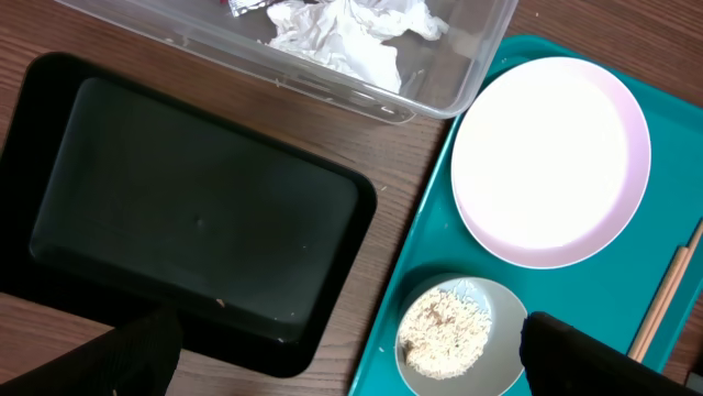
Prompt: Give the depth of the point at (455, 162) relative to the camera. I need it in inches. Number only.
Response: 12.2

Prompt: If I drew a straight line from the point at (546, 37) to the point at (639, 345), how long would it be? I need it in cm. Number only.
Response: 32.8

